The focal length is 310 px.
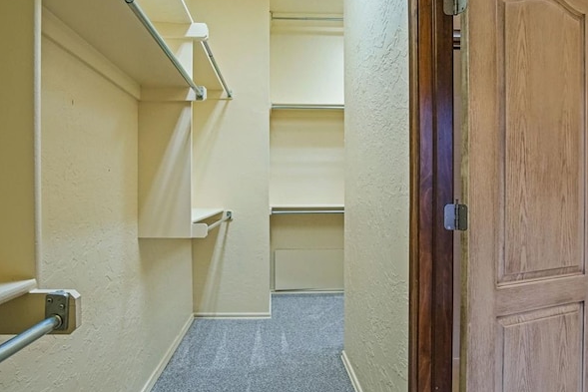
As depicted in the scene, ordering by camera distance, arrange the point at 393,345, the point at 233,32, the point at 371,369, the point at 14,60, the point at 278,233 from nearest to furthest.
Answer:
the point at 14,60, the point at 393,345, the point at 371,369, the point at 233,32, the point at 278,233

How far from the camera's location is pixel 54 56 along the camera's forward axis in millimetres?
972

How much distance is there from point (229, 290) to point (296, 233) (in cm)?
96

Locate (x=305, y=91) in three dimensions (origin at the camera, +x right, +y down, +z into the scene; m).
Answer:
(0.12, -1.12, 3.32)

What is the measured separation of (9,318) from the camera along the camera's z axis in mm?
571

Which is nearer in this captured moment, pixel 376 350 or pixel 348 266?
pixel 376 350

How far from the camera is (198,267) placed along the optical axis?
266cm

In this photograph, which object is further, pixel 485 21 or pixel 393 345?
pixel 393 345

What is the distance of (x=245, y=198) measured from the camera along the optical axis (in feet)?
8.80

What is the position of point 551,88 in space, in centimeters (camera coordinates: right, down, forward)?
(90, -38, 111)

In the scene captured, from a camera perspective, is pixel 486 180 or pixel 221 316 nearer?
pixel 486 180

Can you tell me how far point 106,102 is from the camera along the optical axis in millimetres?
1293

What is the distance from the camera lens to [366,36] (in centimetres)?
153

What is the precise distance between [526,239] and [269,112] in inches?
83.1

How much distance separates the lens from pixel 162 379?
5.84 ft

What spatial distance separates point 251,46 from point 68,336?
2427 millimetres

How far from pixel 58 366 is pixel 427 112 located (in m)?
1.47

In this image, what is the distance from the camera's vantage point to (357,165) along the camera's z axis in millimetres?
1682

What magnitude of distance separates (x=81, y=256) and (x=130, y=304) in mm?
476

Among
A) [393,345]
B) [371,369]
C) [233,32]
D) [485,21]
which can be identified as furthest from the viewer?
[233,32]

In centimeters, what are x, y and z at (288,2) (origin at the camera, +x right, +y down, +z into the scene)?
(-6, -184, 295)

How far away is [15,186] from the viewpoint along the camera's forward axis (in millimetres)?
541

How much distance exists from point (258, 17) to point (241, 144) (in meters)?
1.10
